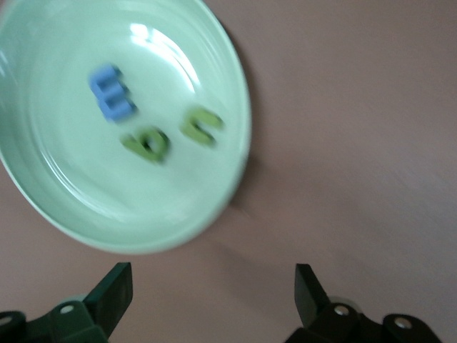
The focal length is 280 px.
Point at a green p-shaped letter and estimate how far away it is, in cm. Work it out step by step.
Position in the image: (151, 144)
Endpoints: (139, 154), (154, 128)
Size in the image = √((154 - 139)² + (154 - 128)²) = 30 px
Actual size ≈ 2.4 cm
Distance = focal length · actual size / size in the image = 280 · 2.4 / 30 = 22.4 cm
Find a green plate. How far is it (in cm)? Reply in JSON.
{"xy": [121, 203], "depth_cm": 22.7}
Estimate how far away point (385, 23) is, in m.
0.170
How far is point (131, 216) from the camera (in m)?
0.225
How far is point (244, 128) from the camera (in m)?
0.176
